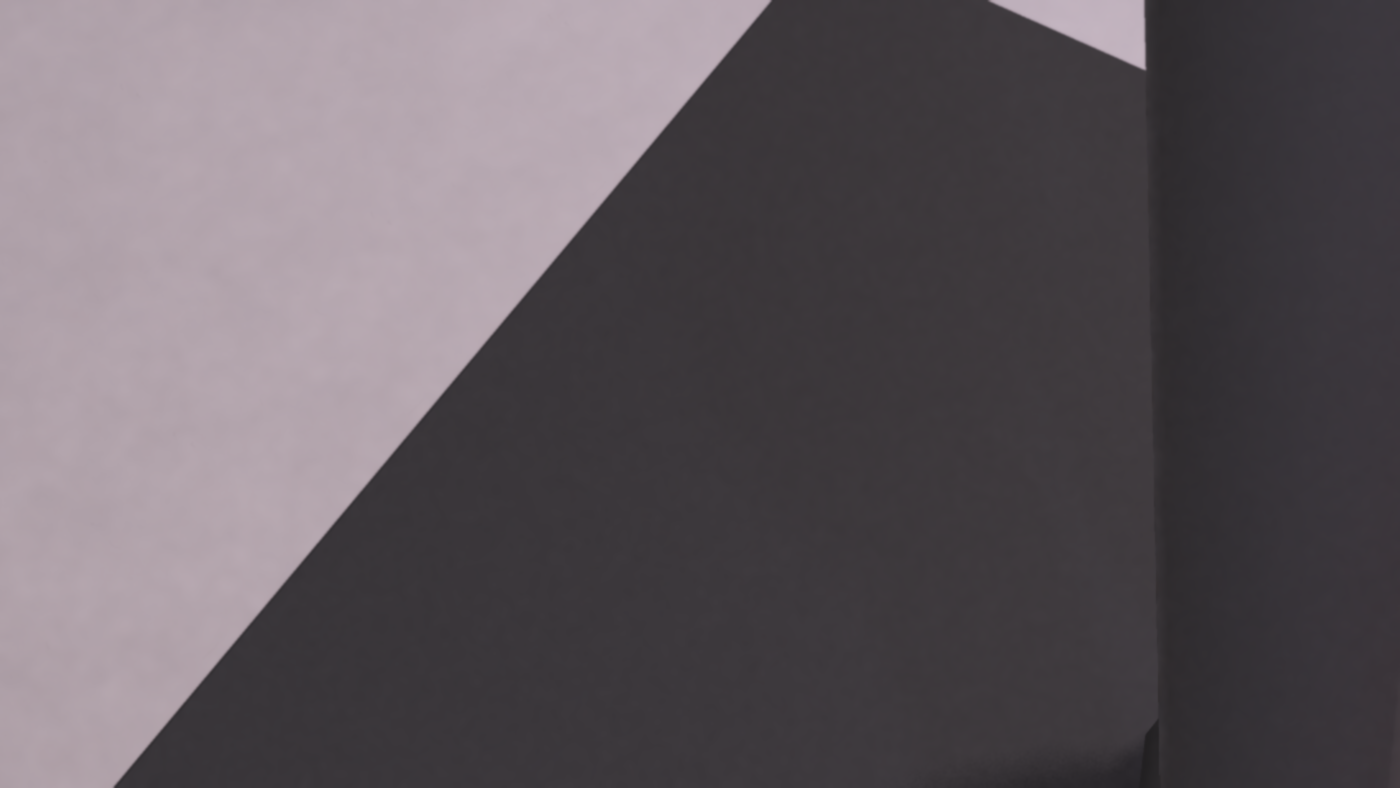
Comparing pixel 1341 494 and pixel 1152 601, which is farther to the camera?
pixel 1152 601

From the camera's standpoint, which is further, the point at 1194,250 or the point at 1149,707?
the point at 1149,707

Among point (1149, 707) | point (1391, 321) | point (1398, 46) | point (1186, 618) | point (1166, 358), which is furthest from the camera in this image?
point (1149, 707)

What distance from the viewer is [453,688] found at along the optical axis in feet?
2.94

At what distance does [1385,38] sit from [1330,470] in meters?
0.10

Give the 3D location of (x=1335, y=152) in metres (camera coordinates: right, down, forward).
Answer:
(0.090, -0.034, 0.417)

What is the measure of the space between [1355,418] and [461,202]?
4.677 ft

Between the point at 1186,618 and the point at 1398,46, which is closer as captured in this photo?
the point at 1398,46

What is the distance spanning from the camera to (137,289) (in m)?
1.82

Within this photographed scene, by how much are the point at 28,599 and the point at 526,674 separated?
2.819ft

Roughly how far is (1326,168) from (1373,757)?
17.2 centimetres

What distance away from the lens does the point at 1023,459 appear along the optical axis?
945 mm

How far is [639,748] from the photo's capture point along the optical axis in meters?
0.88

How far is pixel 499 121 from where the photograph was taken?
6.241 feet

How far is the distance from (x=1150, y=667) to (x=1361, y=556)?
0.41 m

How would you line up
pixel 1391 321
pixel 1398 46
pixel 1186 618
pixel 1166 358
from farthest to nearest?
pixel 1186 618 > pixel 1166 358 > pixel 1391 321 > pixel 1398 46

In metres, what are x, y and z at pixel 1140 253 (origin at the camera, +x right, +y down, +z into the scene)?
(0.149, -0.047, 0.994)

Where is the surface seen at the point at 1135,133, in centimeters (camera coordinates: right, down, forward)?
(15.2, -9.1, 102.6)

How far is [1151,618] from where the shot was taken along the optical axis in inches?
35.83

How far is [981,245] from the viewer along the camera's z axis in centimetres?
99.6

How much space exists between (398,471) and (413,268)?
2.950ft

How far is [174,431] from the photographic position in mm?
1759

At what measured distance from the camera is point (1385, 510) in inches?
19.25
